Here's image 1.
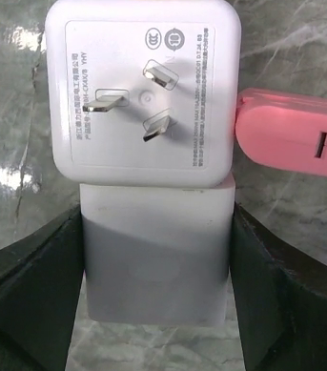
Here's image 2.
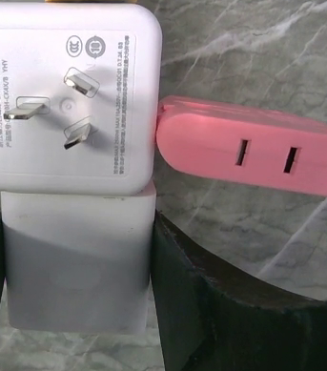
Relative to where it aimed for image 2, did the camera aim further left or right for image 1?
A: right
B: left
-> B
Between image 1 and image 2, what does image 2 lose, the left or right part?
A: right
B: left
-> B
